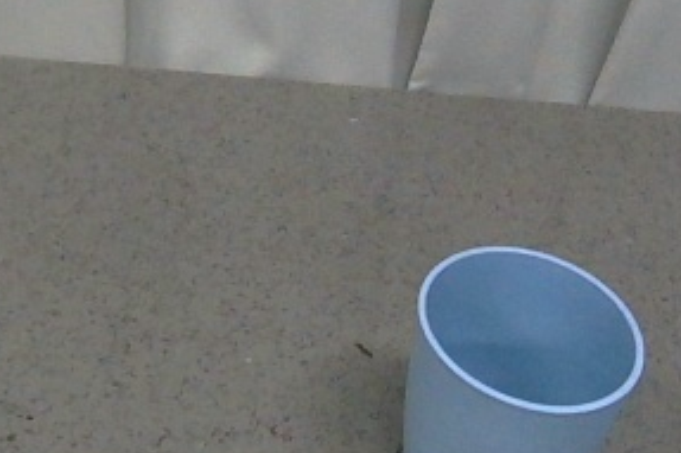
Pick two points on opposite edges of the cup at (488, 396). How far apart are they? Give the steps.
Actual span ≈ 7.4 cm
Edges: (406, 385), (615, 414)
Apparent span = √((615 − 406)² + (414 − 385)²) = 211 px
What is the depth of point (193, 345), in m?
0.453
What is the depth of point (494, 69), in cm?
65.1
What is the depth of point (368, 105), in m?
0.635
